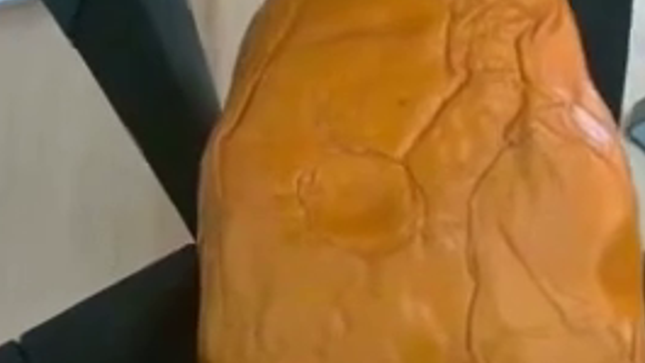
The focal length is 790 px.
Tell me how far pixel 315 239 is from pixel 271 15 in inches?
1.37

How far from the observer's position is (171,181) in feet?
0.360

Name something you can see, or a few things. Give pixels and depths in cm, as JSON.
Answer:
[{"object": "fruit", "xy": [427, 235], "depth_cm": 8.0}]

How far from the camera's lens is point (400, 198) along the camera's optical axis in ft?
0.270

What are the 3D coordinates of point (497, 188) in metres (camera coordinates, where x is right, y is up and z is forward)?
(0.018, -0.001, 0.081)

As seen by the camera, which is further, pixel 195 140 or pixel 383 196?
pixel 195 140

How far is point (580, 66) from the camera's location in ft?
0.298

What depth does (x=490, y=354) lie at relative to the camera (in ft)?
0.241

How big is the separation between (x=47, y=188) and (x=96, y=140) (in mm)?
21

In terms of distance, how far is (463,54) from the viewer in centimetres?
9.0

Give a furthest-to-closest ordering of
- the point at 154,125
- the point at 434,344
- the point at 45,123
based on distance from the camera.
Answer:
the point at 45,123 → the point at 154,125 → the point at 434,344

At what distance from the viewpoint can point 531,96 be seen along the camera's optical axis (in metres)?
0.086

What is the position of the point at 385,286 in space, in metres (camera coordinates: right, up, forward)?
(0.006, -0.010, 0.078)

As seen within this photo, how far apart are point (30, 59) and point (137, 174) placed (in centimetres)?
4.8

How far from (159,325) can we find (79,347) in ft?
0.035

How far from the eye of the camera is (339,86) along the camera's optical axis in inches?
3.58

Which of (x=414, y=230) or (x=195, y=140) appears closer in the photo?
(x=414, y=230)

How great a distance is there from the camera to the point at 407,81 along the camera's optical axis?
89 millimetres
